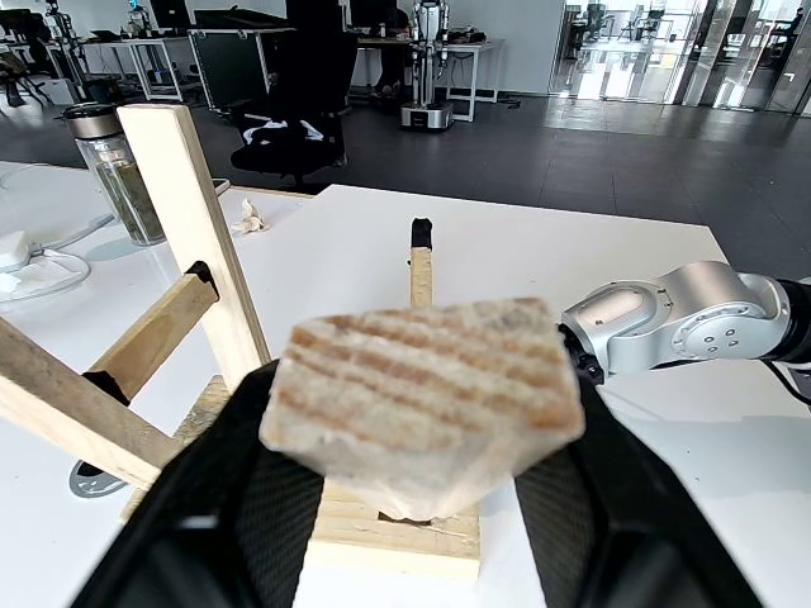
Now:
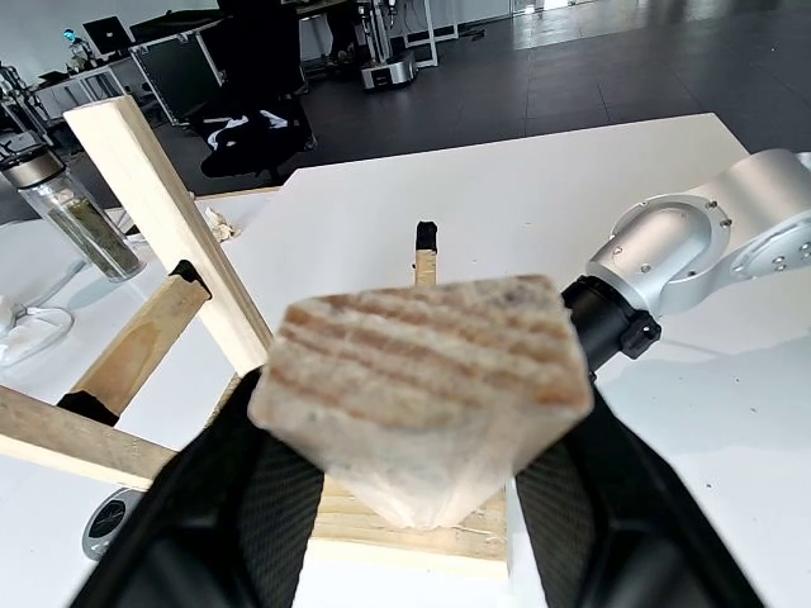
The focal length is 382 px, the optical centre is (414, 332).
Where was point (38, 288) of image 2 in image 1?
[59, 232]
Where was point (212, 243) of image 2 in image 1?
moved
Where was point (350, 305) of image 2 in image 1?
moved
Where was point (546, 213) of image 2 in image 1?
[541, 278]
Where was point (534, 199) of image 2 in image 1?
[533, 264]
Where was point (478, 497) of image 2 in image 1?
on the gripper
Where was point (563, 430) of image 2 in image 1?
on the gripper
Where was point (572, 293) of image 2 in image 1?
hidden
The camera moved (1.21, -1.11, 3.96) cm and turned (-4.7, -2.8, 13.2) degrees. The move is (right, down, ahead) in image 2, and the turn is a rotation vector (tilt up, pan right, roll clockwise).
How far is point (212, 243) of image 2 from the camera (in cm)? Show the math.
Same point in image 1: it moved, so can't triangulate
Depth ≈ 18.5 cm
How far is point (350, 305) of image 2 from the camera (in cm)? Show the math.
Same point in image 1: it moved, so can't triangulate
Depth ≈ 6.8 cm
